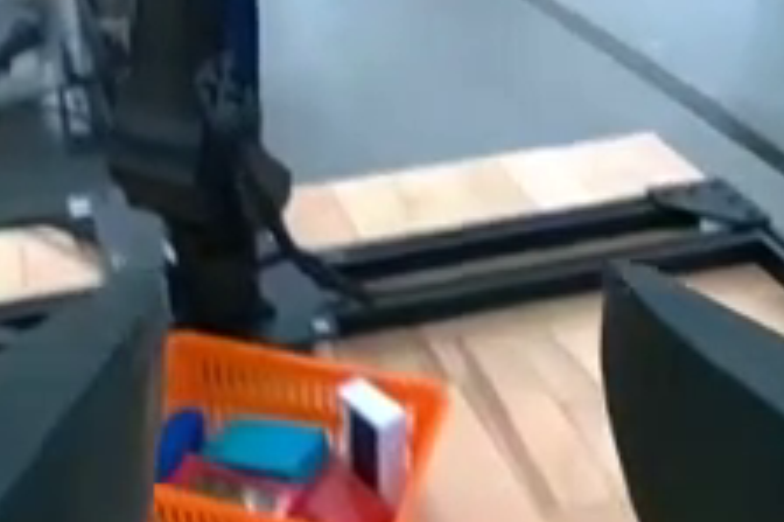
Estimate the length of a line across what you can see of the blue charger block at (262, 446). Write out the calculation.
Actual size ≈ 6.1 cm
Edges: (210, 438), (327, 458)
Size in the image = sqrt((327 - 210)^2 + (458 - 438)^2) = 119 px
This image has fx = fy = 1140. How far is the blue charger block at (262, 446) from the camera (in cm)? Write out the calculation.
Depth = focal length * actual size / size in the image = 1140 * 6.1 / 119 = 58.4 cm
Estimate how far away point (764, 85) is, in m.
3.009
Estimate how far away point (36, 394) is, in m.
0.077
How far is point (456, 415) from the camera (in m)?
0.632
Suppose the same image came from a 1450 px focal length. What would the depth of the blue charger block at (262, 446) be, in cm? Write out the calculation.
Depth = focal length * actual size / size in the image = 1450 * 6.1 / 119 = 74.3 cm
